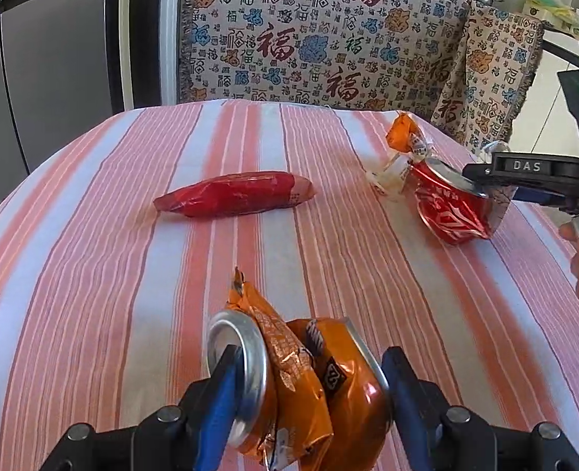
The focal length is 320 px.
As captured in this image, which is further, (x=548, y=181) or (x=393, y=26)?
(x=393, y=26)

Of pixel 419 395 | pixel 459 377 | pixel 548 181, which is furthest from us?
pixel 459 377

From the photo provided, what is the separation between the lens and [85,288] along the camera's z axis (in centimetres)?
19.1

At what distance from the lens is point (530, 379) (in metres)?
0.159

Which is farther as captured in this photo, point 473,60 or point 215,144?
point 473,60

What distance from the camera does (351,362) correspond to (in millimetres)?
96

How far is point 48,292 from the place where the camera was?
183 millimetres

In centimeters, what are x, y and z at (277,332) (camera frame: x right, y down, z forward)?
(-0.4, 3.4, 11.1)

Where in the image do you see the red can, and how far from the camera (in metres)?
(449, 208), 0.236 metres

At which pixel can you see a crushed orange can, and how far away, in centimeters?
(350, 407), 8.6 centimeters

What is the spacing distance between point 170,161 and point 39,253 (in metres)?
0.165

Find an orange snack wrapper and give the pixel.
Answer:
(290, 349)

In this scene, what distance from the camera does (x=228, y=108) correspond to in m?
0.439

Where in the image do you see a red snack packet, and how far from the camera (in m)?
(235,195), 0.241 m

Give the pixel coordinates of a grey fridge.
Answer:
(21, 35)

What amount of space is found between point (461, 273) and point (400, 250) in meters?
0.055

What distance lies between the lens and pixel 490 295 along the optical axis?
0.215m

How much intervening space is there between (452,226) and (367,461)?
0.669 feet

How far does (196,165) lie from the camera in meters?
0.317

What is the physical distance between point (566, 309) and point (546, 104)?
0.814 meters

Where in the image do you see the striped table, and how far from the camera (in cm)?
(109,271), 20.6 cm

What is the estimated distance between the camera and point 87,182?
0.936 ft

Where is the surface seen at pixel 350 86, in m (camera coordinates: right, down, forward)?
(0.203, -0.523, 1.021)
